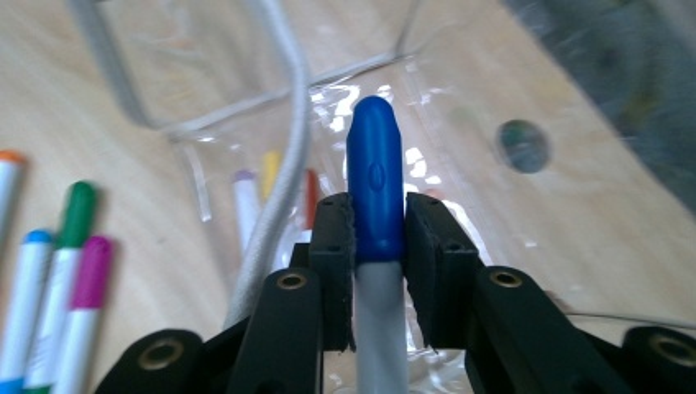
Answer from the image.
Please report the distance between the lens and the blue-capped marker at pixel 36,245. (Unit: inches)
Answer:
Approx. 8.9 inches.
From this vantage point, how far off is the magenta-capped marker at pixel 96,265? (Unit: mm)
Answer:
Approx. 230 millimetres.
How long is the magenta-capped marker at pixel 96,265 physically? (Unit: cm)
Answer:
Approx. 4.5 centimetres.
